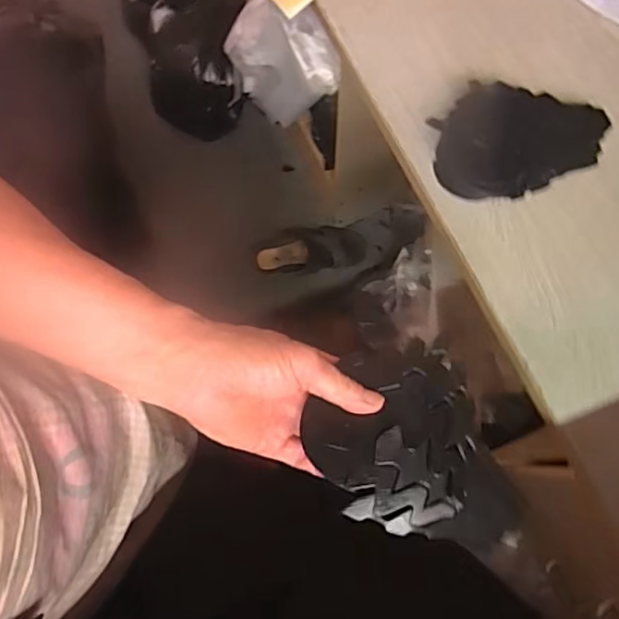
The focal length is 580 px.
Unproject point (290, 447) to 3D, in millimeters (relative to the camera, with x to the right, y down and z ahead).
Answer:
(-13, 96, 404)

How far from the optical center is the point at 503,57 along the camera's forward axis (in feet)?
2.09

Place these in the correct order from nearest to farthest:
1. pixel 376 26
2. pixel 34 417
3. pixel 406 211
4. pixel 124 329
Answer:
pixel 124 329
pixel 34 417
pixel 376 26
pixel 406 211

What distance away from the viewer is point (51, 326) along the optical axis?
334 millimetres

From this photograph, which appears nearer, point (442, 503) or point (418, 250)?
point (442, 503)

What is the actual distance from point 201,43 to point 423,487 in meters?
1.05

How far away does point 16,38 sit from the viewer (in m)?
1.26

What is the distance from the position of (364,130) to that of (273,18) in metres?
0.26

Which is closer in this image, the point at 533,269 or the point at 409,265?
the point at 533,269

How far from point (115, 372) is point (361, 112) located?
865 mm

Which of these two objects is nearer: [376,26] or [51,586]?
[51,586]

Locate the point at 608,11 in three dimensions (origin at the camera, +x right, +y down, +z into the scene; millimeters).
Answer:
(334, -333, 652)

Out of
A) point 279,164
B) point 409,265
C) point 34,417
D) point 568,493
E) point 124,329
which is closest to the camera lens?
point 124,329

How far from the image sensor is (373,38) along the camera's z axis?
2.130ft

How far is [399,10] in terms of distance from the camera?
655mm

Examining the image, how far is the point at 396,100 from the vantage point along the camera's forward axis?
0.62m

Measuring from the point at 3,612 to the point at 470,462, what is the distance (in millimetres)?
309

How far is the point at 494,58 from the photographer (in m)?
0.64

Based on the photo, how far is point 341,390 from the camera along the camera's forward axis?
1.218 feet

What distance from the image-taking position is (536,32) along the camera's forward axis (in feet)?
2.11

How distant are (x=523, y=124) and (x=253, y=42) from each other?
67.2cm

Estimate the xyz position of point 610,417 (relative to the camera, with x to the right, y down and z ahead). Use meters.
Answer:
(0.295, 0.106, 0.573)

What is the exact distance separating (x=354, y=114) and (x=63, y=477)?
86.1 centimetres
